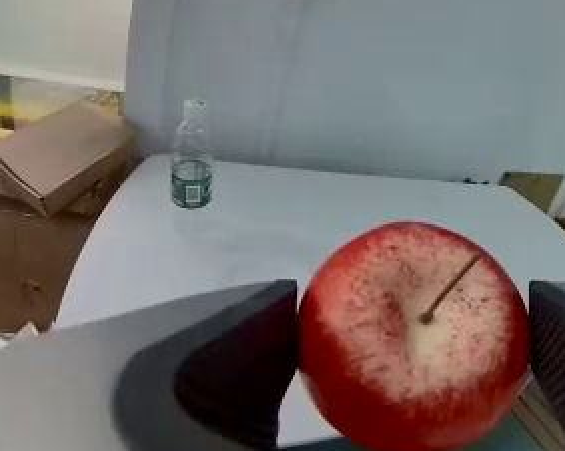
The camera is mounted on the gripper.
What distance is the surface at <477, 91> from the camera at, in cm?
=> About 80.3 centimeters.
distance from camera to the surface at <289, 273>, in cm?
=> About 51.7 centimeters.
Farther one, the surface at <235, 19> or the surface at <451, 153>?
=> The surface at <451, 153>.
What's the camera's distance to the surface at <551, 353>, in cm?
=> About 5.8 centimeters.
